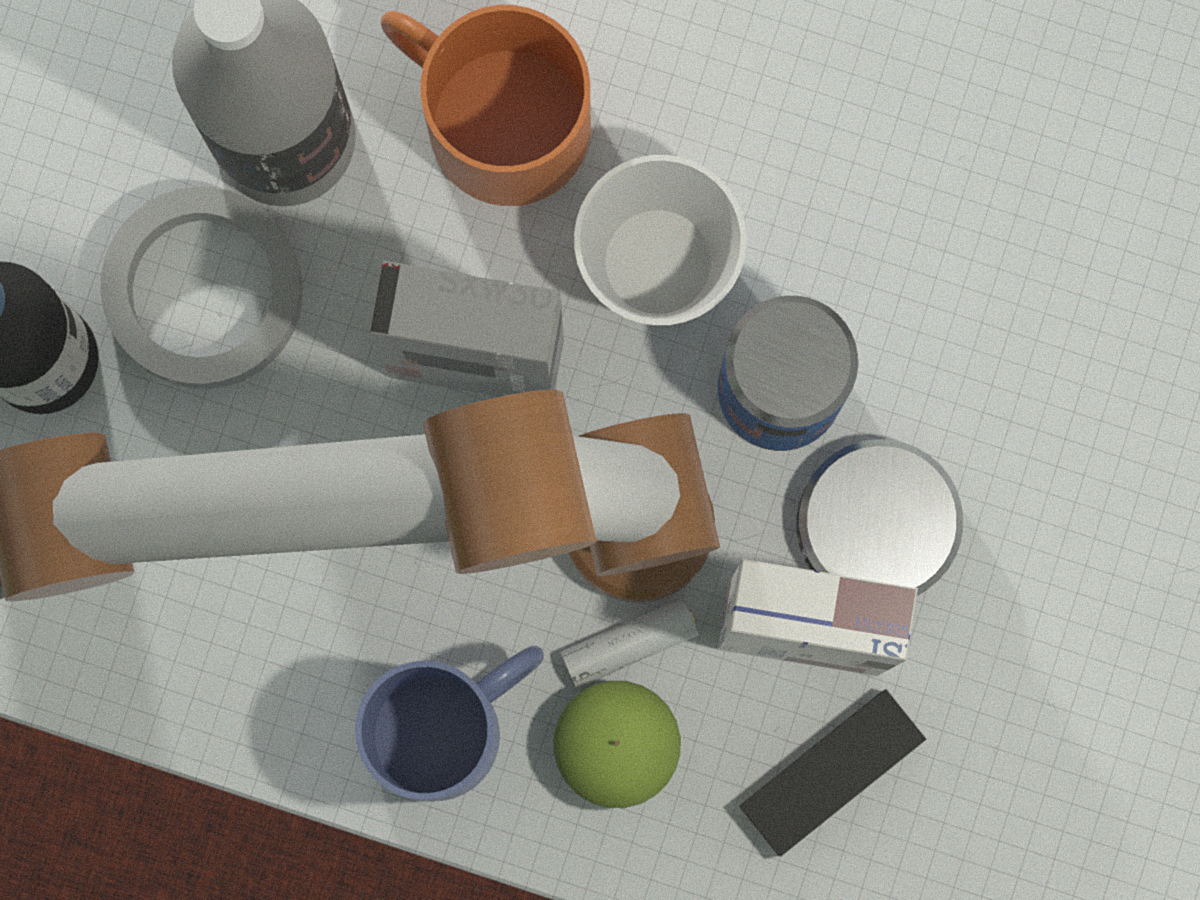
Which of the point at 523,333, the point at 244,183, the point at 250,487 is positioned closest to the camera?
the point at 250,487

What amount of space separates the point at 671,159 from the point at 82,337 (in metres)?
0.314

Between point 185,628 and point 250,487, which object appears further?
point 185,628

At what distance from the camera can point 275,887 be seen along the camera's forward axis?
8.832ft

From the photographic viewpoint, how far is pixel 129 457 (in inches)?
75.69

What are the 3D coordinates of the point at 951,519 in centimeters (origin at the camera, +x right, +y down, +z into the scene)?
(18.1, 3.6, 188.4)

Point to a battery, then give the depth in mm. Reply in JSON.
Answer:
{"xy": [629, 643], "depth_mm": 1892}

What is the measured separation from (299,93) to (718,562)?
0.356m

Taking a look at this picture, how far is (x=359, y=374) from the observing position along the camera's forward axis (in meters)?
1.927

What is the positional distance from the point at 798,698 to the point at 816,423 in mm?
175

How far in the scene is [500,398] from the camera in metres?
1.497

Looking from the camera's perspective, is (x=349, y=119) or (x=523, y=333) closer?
(x=523, y=333)

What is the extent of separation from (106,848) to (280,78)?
1.103 meters

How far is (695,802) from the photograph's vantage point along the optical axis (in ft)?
6.247

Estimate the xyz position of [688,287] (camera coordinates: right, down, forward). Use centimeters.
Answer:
(4.7, -8.6, 192.8)

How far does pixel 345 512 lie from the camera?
1.543 m

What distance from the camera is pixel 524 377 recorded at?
1.822 meters

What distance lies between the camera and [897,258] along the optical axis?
76.13 inches

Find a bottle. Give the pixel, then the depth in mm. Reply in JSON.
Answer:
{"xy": [265, 97], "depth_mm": 1723}
